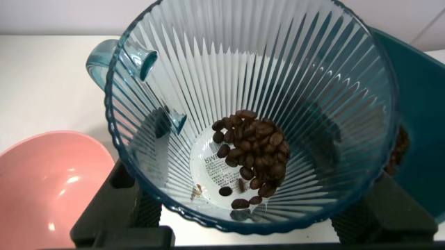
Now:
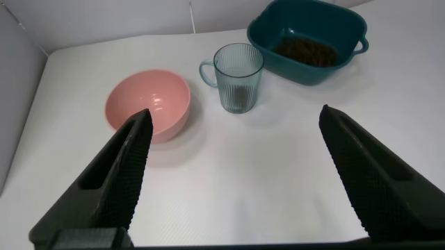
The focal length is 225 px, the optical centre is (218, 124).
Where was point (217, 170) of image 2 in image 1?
out of view
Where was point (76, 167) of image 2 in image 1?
out of view
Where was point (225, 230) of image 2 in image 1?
out of view
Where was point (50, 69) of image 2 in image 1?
out of view
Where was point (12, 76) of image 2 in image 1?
out of view
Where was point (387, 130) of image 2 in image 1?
out of view
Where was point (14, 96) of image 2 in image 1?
out of view
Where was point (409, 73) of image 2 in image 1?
out of view
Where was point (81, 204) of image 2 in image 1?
on the gripper
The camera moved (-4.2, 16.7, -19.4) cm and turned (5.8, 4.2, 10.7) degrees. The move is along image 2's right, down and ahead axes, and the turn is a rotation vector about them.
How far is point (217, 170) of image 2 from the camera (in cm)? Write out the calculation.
Match in image 1: out of view, so can't triangulate
Depth ≈ 37.7 cm
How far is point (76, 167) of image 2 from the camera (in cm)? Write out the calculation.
Match in image 1: out of view, so can't triangulate
Depth ≈ 39.9 cm
